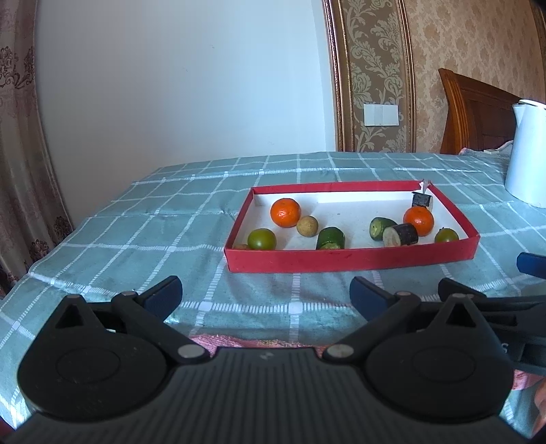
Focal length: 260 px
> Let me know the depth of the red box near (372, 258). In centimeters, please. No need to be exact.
roughly 25 centimeters
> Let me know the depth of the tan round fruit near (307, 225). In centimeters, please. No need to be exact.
roughly 32 centimeters
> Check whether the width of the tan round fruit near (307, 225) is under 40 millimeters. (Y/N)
Y
